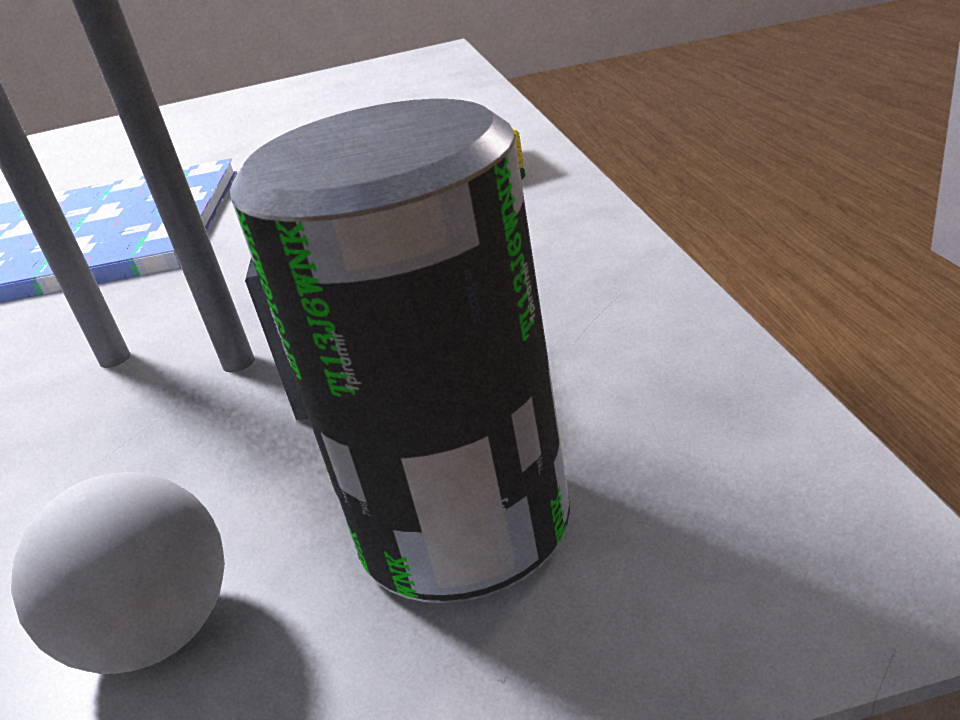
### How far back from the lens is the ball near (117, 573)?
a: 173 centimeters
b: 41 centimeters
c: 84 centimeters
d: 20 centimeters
d: 20 centimeters

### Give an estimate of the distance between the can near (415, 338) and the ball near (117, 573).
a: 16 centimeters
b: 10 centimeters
b: 10 centimeters

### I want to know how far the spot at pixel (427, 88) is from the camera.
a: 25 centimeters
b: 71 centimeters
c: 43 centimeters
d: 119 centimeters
b: 71 centimeters

